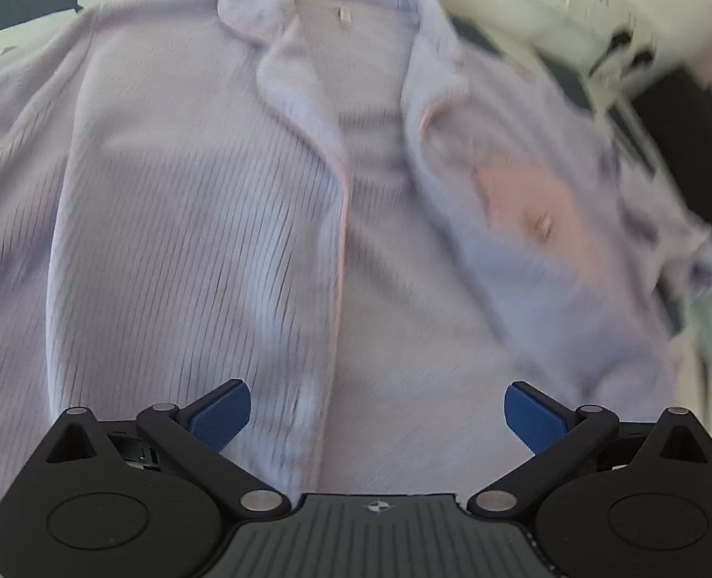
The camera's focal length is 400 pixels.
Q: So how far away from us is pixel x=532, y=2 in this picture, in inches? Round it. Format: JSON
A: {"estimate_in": 15}
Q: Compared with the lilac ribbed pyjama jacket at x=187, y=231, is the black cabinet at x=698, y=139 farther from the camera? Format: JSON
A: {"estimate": true}
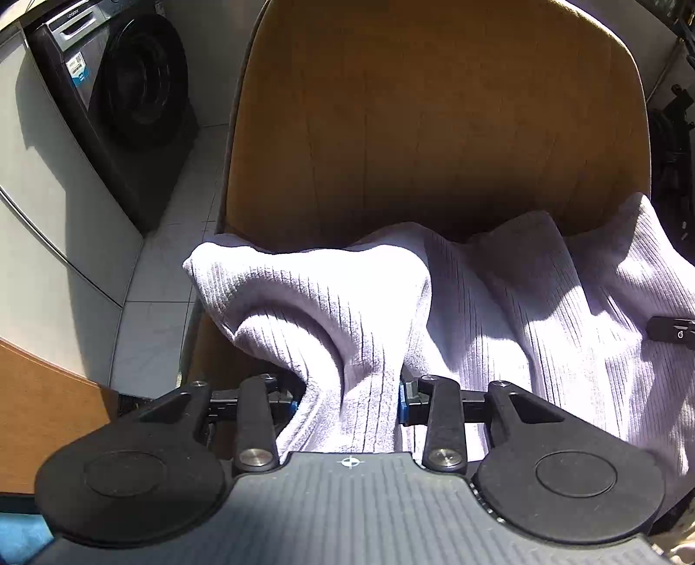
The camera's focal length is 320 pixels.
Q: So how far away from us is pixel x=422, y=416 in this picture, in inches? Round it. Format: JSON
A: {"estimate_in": 4}
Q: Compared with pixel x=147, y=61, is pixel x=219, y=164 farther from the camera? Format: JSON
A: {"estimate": true}
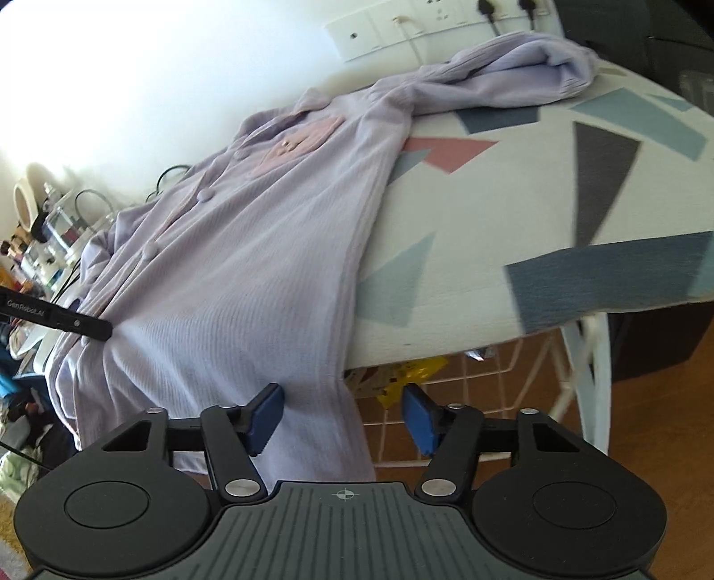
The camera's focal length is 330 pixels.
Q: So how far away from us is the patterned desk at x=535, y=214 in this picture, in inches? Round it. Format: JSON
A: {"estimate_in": 6}
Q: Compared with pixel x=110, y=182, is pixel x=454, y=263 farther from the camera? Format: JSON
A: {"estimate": false}
